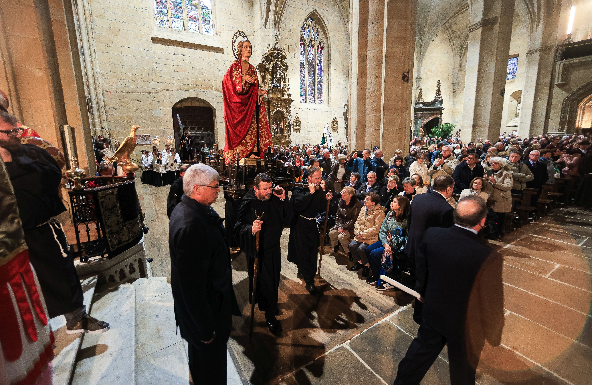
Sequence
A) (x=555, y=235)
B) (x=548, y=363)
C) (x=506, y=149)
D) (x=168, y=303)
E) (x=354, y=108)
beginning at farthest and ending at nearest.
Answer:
(x=506, y=149), (x=354, y=108), (x=555, y=235), (x=168, y=303), (x=548, y=363)

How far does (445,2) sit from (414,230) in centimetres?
2544

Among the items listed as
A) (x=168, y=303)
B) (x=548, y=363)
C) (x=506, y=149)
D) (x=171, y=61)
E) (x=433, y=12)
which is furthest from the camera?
(x=433, y=12)

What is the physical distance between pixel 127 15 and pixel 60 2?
940 centimetres

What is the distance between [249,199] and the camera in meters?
3.12

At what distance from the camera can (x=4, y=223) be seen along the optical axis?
2.79 ft

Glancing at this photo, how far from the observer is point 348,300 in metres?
3.64

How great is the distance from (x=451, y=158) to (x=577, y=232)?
2.88 metres

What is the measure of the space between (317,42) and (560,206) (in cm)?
1716

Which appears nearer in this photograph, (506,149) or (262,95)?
(262,95)

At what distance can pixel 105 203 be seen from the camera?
11.8 ft

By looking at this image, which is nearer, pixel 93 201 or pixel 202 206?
pixel 202 206

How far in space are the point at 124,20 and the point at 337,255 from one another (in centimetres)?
1459

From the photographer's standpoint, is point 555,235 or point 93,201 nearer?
point 93,201

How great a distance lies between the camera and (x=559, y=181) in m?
6.96

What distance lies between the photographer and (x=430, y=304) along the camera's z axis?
6.73 feet

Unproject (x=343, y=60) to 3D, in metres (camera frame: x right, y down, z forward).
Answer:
(3.56, -9.90, 19.53)

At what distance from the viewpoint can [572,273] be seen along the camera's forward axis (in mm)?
4016

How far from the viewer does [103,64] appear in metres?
12.0

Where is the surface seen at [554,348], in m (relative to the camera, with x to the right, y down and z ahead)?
(2.66, 1.61, 2.68)

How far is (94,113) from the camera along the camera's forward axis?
36.5 ft

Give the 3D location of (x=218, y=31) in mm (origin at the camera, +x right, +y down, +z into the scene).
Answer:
(-4353, -9046, 14648)

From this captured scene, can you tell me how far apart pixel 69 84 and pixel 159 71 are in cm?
954
